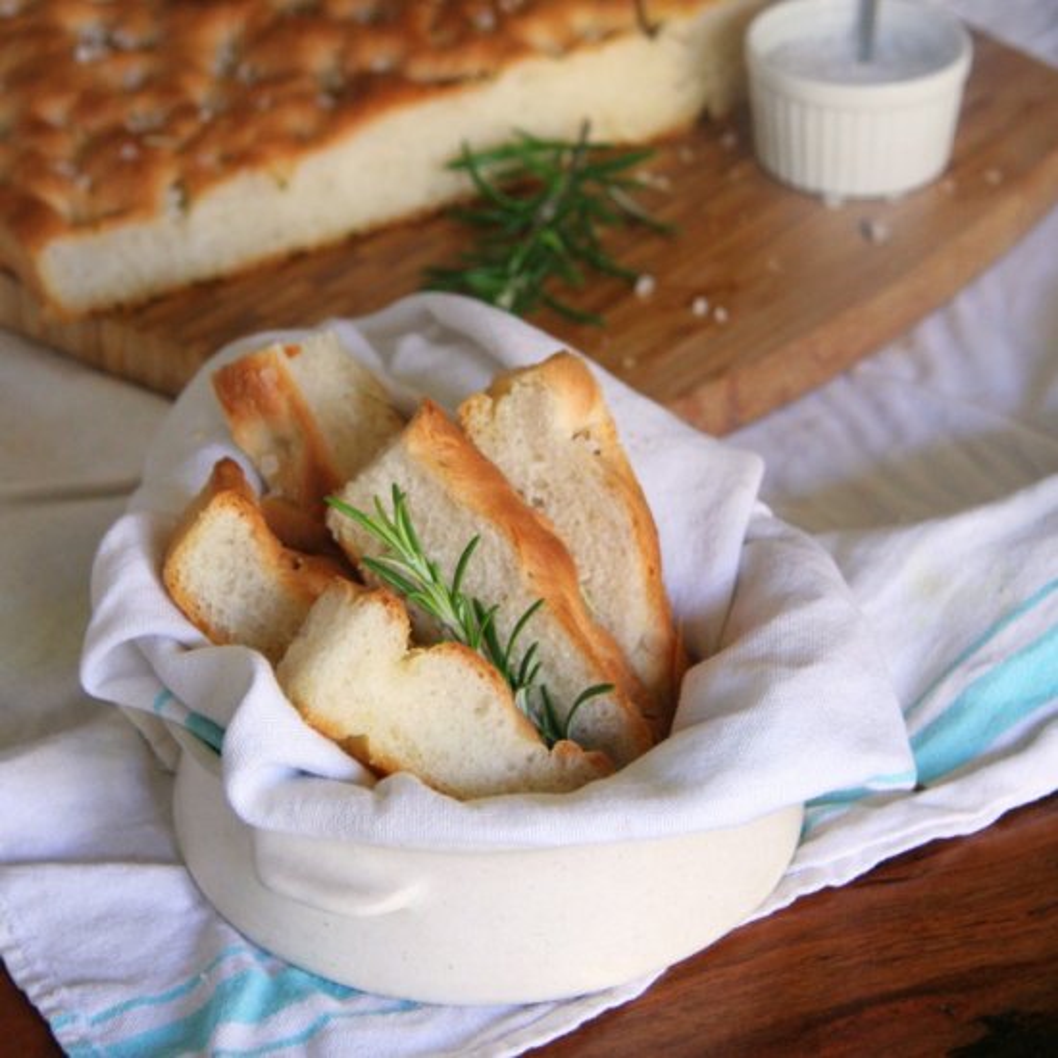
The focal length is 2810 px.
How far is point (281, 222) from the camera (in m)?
1.061
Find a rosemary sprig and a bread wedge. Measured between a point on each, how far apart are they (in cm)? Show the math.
Rosemary sprig: pixel (462, 610), depth ≈ 71.9 cm
Bread wedge: pixel (587, 506), depth ≈ 75.3 cm
Gap in the image plane ≈ 4.2 cm
Depth gap = 75.3 - 71.9 = 3.4 cm
Total distance = √(gap in the image plane² + depth gap²) = √(4.2² + 3.4²) = 5.4 cm
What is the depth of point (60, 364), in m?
1.038
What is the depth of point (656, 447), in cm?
80.0
